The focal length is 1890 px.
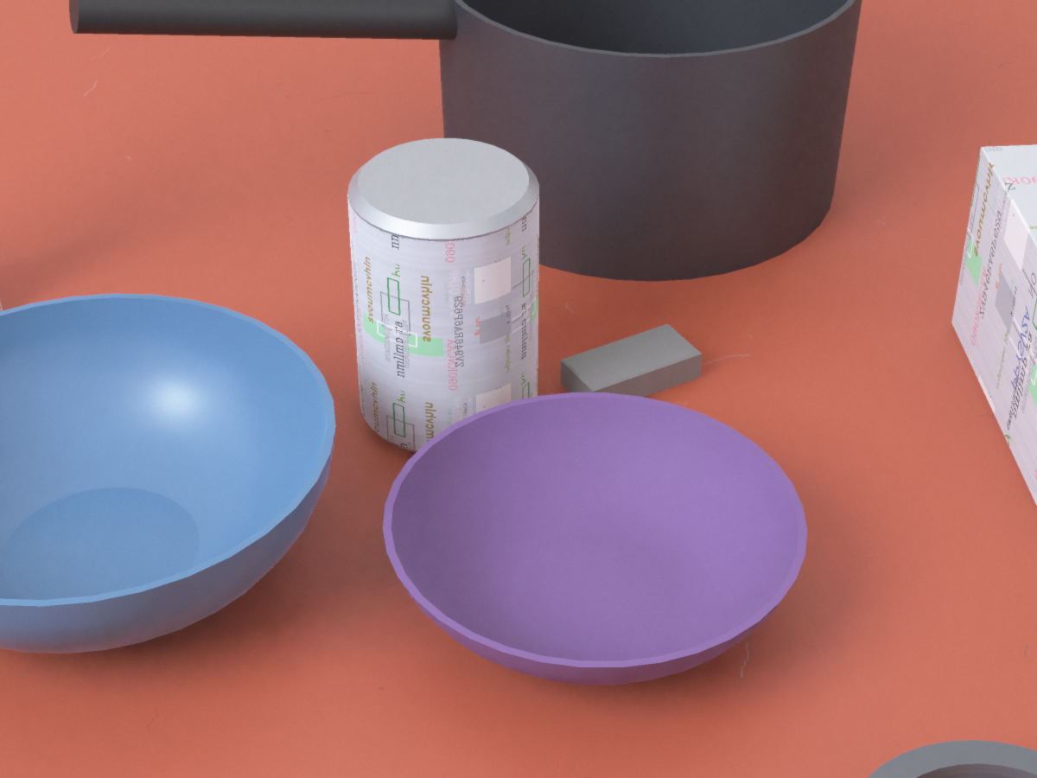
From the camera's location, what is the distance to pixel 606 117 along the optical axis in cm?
82.4

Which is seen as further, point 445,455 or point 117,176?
point 117,176

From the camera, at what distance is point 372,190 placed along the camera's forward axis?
72.2 cm

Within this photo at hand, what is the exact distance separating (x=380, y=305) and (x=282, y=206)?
0.21 m

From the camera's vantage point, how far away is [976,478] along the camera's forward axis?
75.7 cm

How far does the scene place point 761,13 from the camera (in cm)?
97.4

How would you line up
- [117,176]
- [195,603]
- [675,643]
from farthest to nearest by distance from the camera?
[117,176], [675,643], [195,603]

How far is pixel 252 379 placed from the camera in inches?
29.41

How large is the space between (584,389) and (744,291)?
0.12 metres

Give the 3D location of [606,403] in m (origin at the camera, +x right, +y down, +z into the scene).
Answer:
(0.034, 0.006, 0.737)

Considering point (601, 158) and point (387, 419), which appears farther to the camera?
point (601, 158)

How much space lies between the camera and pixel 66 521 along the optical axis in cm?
72.8

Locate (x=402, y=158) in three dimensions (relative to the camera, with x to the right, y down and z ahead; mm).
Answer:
(-46, -90, 742)

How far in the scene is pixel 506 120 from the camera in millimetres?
850

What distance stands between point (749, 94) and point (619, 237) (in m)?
0.09

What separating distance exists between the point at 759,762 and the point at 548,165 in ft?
1.04

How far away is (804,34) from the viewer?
32.31 inches
